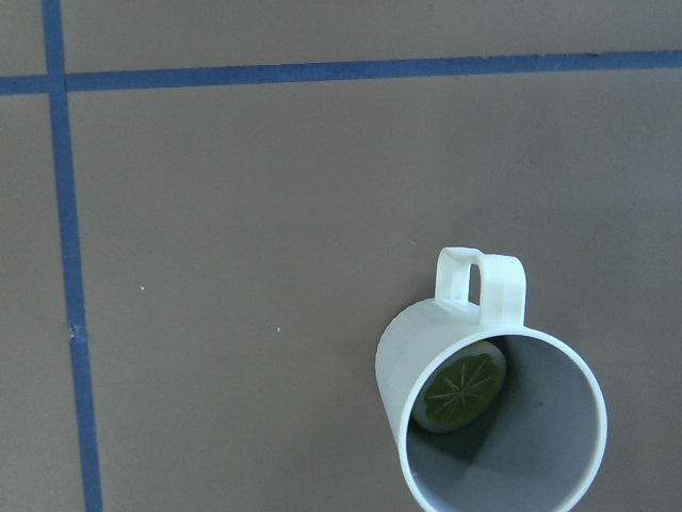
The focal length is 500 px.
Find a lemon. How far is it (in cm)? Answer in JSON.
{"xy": [465, 384], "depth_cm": 24.1}
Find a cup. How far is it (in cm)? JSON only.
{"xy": [529, 453], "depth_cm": 22.4}
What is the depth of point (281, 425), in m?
0.26
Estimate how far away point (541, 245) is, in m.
0.26
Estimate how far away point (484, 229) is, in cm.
25.5
